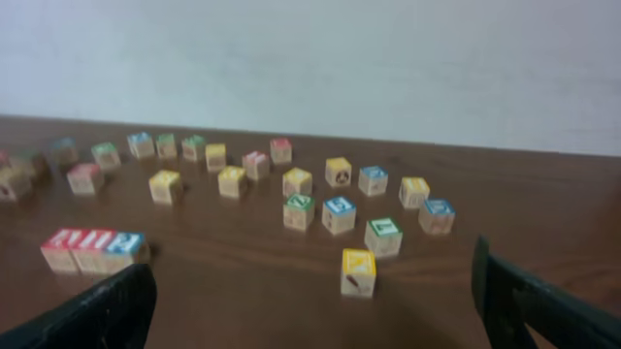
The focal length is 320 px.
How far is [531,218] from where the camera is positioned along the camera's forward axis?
17.10 inches

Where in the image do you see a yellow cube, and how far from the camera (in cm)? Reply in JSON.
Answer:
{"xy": [358, 269], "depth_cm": 29.0}

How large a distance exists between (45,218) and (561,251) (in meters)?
0.633

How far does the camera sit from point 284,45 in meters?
0.558

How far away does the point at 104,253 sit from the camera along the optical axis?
295 millimetres

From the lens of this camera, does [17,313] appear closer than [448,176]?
Yes

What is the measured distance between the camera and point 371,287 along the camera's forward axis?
0.959ft

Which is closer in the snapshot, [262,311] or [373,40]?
[262,311]

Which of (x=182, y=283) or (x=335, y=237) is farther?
(x=335, y=237)

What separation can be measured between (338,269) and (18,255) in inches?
13.29

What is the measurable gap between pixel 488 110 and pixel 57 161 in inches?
29.44

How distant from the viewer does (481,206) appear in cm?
45.0

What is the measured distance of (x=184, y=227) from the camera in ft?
1.227

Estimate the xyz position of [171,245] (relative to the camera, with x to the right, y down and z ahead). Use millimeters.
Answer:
(-151, 81, 348)

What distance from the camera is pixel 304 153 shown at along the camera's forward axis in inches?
22.04

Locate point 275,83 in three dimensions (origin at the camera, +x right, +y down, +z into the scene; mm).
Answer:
(-61, -168, 591)

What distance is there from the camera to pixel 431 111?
597 mm

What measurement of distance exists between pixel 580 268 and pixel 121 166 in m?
0.636
